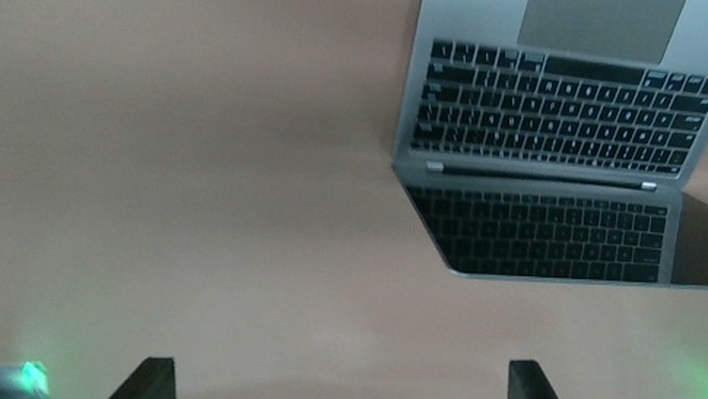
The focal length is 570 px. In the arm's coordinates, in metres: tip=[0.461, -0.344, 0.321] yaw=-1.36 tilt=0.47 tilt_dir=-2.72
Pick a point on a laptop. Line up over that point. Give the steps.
Laptop: at (577, 63)
Going straight down, the gripper lands at: (317, 19)
Error right in the picture ≈ 0.215 m
Error up in the picture ≈ -0.049 m
Picture right, in the arm's axes = (cos(yaw), sin(yaw)) = (cos(-1.36), sin(-1.36)) = (0.209, -0.978)
Picture up, in the arm's axes = (-sin(yaw), cos(yaw)) = (0.978, 0.209)
Move = error right × picture right + error up × picture up = 0.215 × (0.209, -0.978) + (-0.049) × (0.978, 0.209) = (-0.003, -0.221) m
Goal = tip + move = (0.461, -0.344) + (-0.003, -0.221) = (0.458, -0.565) m
Length of the move = √((-0.003)² + (-0.221)²) = 0.221 m
Lined up before the move (within 0.02 m)? 0.221 ≥ 0.02, so no
